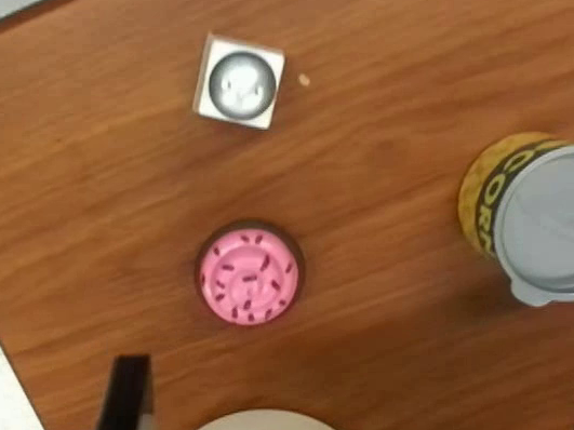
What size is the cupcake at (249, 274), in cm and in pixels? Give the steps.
Actual span ~ 4.5 cm
Edges: (238, 227), (261, 324)
Span in pixels = sqrt((261 - 238)**2 + (324 - 227)**2) = 100 px
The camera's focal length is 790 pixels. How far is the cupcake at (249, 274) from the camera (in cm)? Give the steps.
Distance = focal length * actual span / span in pixels = 790 * 4.5 / 100 = 35.5 cm
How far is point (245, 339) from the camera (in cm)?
40.0
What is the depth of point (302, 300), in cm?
39.3
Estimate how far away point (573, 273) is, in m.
0.33
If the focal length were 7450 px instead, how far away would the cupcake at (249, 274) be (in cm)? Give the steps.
Distance = focal length * actual span / span in pixels = 7450 * 4.5 / 100 = 335.2 cm
